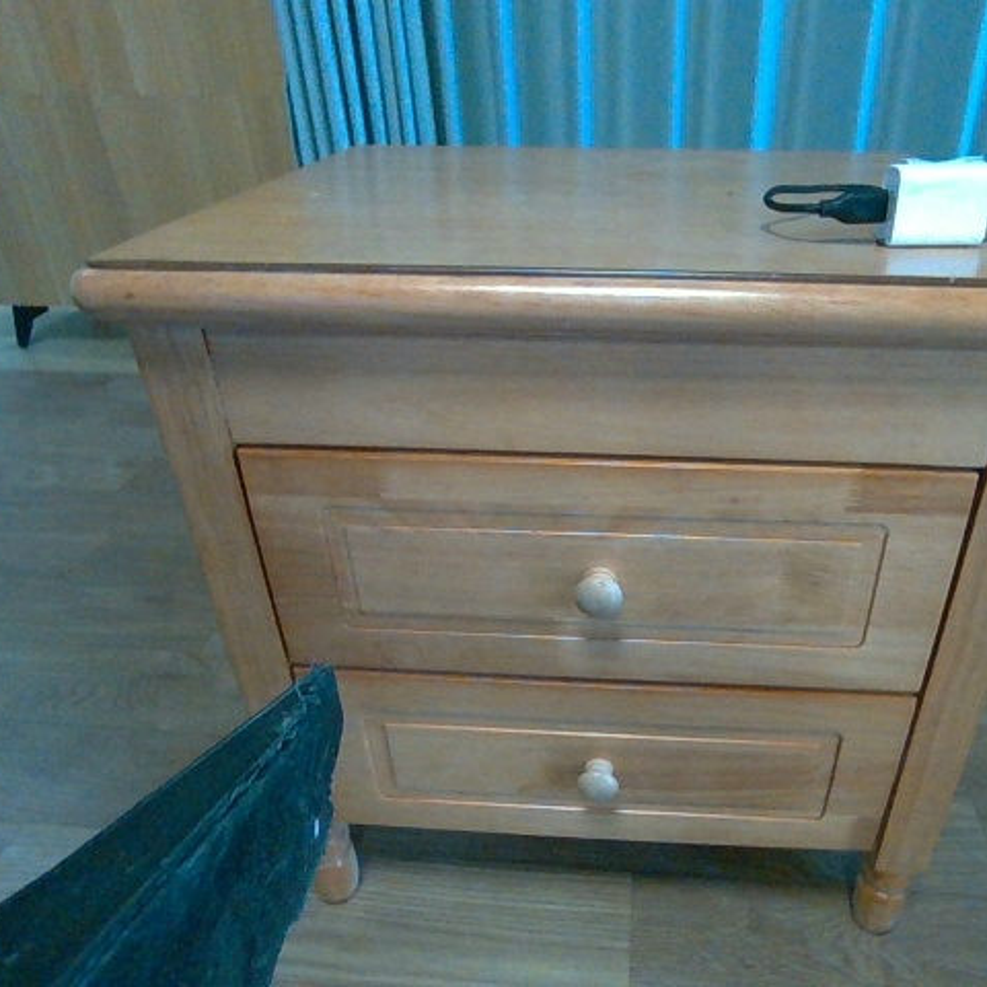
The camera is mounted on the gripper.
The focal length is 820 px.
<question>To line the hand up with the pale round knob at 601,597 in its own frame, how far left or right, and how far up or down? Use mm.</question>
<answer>The gripper should go 6 millimeters to the left and 184 millimeters down.</answer>
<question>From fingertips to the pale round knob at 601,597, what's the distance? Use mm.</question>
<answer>Distance is 324 millimeters.</answer>
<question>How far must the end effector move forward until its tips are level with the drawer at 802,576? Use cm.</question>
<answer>Roughly 28.0 centimeters ahead of the tips.</answer>
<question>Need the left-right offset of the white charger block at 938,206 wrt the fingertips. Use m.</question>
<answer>Close to 0.154 meters to the right.</answer>
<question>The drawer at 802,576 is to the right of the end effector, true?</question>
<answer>yes</answer>
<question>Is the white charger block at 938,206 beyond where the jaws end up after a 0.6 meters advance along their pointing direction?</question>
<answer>no</answer>
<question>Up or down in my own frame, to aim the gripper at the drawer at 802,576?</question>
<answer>In the end effector's frame, the vertical direction toward the drawer at 802,576 is down.</answer>
